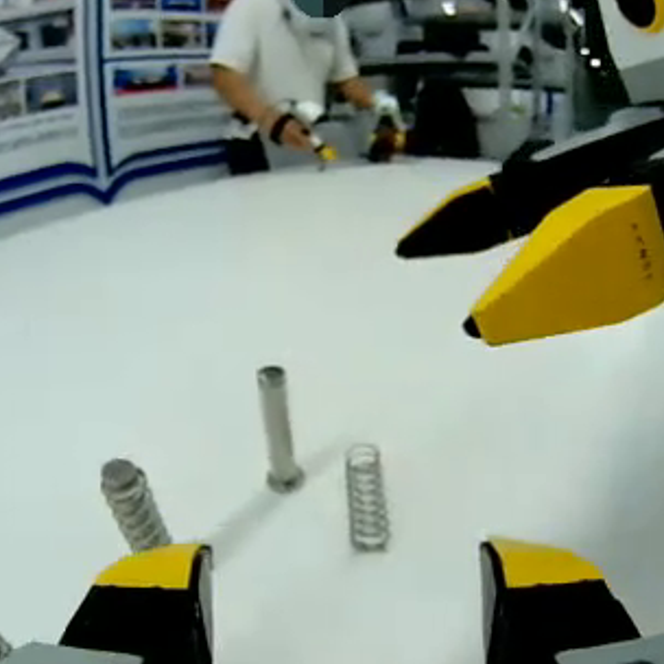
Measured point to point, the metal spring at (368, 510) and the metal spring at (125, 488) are 3.8 in apart.
